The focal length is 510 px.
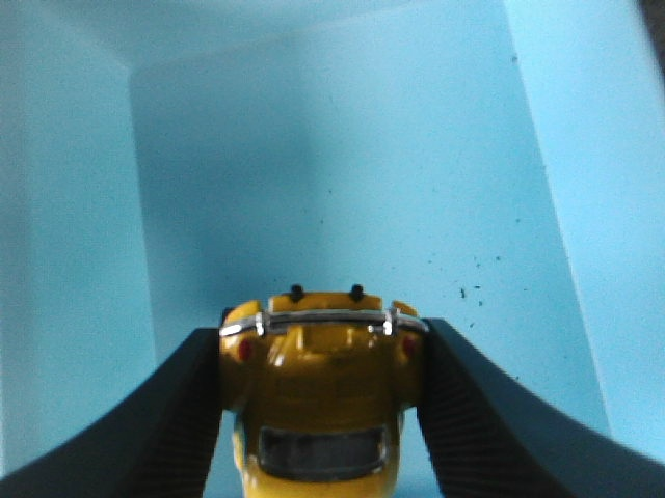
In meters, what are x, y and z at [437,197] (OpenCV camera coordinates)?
(0.056, -0.015, 0.274)

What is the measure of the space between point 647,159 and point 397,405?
0.134 metres

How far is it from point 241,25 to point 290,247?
121mm

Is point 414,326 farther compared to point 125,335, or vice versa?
point 125,335

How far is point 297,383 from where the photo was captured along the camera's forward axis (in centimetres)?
9.3

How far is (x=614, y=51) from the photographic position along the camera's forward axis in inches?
7.20

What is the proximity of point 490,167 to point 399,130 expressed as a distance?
0.174 ft

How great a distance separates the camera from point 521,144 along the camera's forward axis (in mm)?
272

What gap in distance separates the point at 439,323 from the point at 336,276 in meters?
0.169

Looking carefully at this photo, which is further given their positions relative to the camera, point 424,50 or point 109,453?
point 424,50

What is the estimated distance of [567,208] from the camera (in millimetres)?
251

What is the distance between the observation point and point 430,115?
0.281m

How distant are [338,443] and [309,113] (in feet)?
0.729

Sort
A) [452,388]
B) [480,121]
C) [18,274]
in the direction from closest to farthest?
[452,388] < [18,274] < [480,121]

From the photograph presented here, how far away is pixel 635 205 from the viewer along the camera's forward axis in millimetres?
189

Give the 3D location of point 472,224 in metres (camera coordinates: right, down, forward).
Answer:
(0.074, -0.001, 0.270)

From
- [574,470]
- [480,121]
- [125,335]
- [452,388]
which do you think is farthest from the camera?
[480,121]

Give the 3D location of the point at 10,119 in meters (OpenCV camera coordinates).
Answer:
(-0.131, -0.043, 0.209)

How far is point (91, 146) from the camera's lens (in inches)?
10.20

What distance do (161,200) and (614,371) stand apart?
249 millimetres

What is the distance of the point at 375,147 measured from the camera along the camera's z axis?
282mm

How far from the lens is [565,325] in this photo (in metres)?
0.257

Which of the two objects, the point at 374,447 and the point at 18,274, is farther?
the point at 18,274
